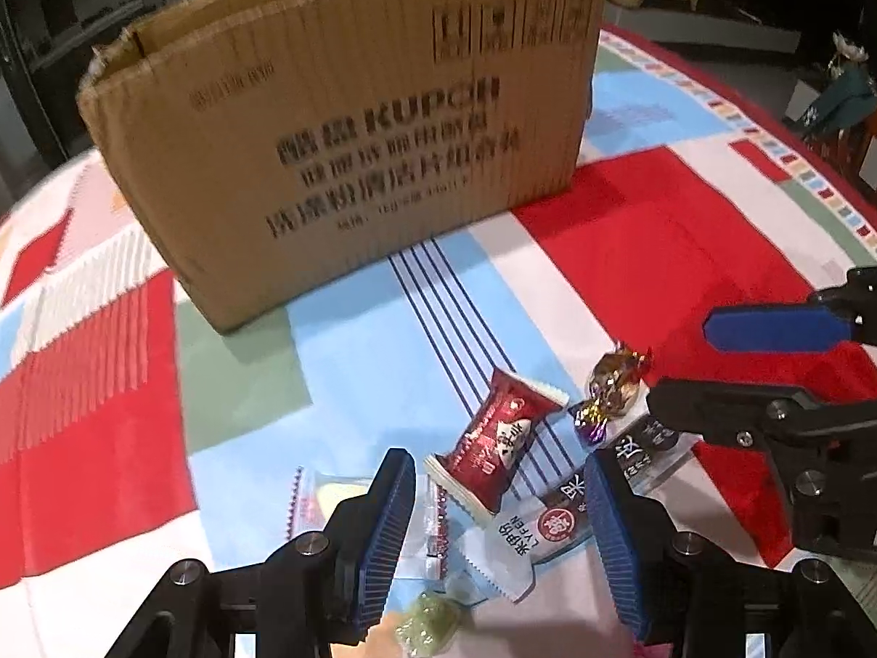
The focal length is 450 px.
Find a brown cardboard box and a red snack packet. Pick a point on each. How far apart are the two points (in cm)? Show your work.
Brown cardboard box: at (288, 126), depth ≈ 14.3 cm
Red snack packet: at (474, 473), depth ≈ 16.4 cm
Offset in the image plane ≈ 15.1 cm
Depth offset = 16.4 - 14.3 = 2.1 cm
Straight-line distance = √(offset in the image plane² + depth offset²) = √(15.1² + 2.1²) = 15.2 cm
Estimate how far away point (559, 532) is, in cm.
15.2
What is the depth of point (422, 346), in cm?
21.1
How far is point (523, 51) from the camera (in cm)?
17.1
